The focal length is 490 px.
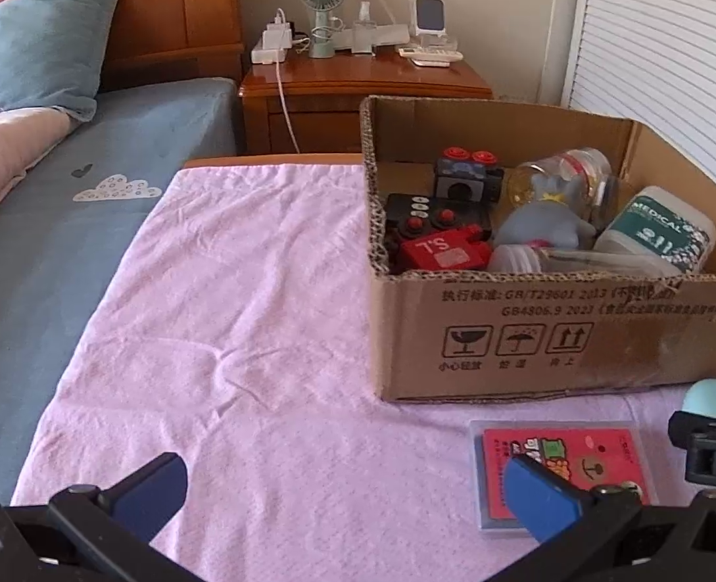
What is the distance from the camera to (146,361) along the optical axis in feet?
0.810

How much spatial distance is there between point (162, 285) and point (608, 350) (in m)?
0.261

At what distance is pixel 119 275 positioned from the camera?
0.306m

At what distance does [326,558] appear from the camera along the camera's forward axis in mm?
170

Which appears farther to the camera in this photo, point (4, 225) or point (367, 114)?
point (4, 225)

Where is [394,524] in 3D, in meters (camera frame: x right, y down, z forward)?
(0.015, 0.094, 0.181)

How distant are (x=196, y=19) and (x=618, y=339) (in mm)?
1035

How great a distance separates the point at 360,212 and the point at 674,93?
30.53 inches

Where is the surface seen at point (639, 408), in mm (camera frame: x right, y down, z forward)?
(150, 58, 224)

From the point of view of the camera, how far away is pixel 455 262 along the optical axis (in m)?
0.244

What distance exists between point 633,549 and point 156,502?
0.368 ft

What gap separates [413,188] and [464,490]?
239 millimetres

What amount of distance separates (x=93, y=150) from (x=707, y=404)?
2.697 ft

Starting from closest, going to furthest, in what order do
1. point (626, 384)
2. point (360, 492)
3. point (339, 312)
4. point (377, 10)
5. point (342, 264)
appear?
point (360, 492) → point (626, 384) → point (339, 312) → point (342, 264) → point (377, 10)

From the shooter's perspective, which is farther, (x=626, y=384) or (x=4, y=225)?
(x=4, y=225)

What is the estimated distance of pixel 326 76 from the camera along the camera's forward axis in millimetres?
869

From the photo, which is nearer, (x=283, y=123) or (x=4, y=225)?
(x=4, y=225)

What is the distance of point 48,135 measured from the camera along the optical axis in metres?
0.673

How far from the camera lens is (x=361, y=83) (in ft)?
2.778

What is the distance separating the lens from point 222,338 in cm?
26.0

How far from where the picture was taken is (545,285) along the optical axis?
182 millimetres

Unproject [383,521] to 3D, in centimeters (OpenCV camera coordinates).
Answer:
(1.1, 9.3, 18.3)

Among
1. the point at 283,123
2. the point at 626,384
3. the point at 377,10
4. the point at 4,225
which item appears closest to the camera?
the point at 626,384
